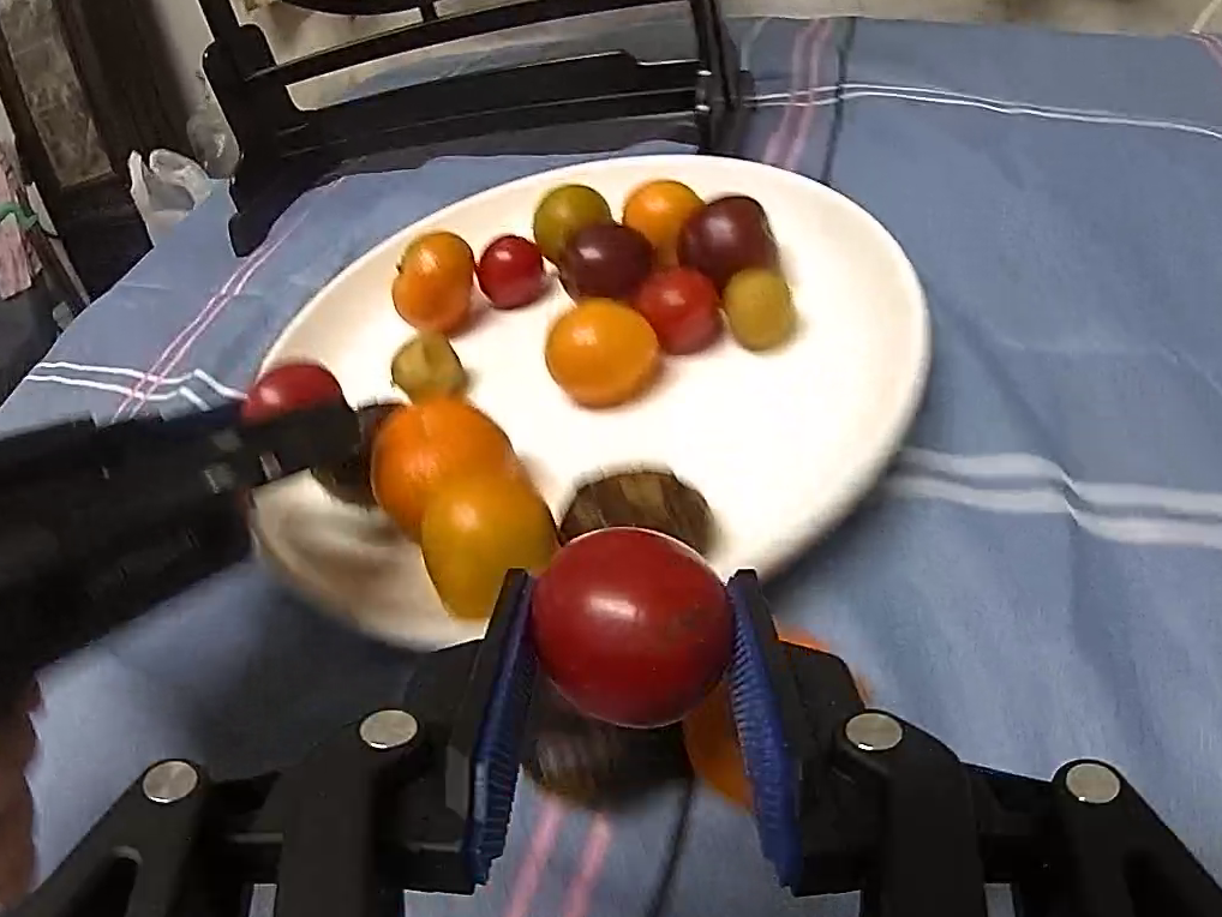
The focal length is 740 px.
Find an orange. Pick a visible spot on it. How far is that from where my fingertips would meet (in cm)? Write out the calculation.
Where the fingertips would meet: at (637, 607), depth ≈ 12.9 cm
Orange: at (424, 445), depth ≈ 21.2 cm
Forward = object depth - fingertip depth = 21.2 - 12.9 = 8.3 cm
Right of the fingertips ≈ -6.2 cm
Down from the fingertips ≈ -2.4 cm
Total distance = √(forward² + right² + down²) = √(8.3² + (-6.2)² + (-2.4)²) = 10.6 cm
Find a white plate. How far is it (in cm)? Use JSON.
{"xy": [784, 439], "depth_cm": 23.6}
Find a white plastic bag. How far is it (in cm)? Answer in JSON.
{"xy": [163, 185], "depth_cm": 106.4}
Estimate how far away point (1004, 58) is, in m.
0.445
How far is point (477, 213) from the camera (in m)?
0.352
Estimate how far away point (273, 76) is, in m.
0.450
